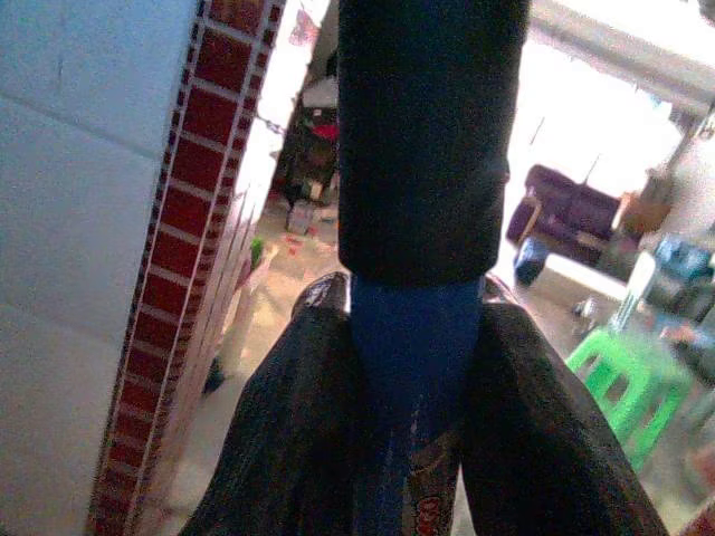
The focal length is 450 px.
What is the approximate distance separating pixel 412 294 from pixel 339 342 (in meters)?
0.013

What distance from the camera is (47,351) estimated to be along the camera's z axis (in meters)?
0.507

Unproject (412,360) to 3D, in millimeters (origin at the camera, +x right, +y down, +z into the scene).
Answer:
(8, 14, 68)

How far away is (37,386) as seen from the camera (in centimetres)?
53.3

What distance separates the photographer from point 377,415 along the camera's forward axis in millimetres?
72

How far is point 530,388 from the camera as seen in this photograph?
6.1cm

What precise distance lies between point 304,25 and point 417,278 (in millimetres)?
399

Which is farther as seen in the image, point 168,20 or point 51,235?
point 51,235

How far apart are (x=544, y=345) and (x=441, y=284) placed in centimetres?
2.1

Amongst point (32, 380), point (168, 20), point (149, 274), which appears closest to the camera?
point (168, 20)

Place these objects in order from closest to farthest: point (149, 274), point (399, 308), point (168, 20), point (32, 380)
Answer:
point (399, 308) < point (168, 20) < point (149, 274) < point (32, 380)

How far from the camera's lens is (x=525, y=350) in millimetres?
65

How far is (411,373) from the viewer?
6.9 cm

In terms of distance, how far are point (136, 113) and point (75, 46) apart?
0.067 m

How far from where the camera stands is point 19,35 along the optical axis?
372mm

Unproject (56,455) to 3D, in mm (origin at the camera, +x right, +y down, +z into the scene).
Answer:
(-380, 242, 579)

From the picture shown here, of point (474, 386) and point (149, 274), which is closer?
point (474, 386)

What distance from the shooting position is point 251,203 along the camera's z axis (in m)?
0.500

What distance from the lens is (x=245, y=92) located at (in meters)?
0.351

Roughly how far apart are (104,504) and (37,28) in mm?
552

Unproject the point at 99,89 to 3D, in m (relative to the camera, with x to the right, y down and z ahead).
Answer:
(-0.213, -0.145, 0.378)

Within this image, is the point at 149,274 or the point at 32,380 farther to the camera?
the point at 32,380

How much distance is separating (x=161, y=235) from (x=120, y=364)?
0.173 meters
